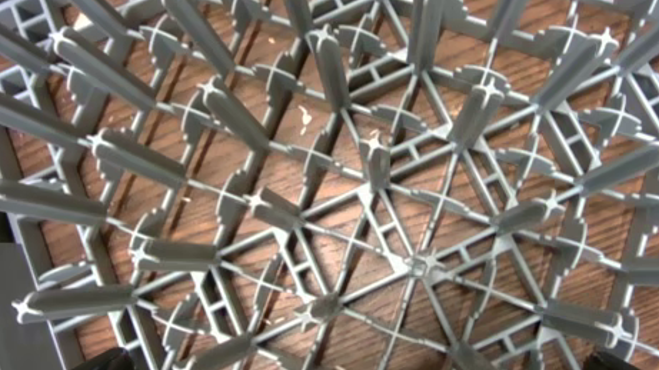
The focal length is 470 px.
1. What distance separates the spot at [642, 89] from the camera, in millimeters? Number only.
260
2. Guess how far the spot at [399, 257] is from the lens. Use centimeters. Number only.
25.3
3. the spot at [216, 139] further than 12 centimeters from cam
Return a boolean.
true
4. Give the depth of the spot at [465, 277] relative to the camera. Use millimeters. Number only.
250
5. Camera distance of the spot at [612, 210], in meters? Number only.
0.253
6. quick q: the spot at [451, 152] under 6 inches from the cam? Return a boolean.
false
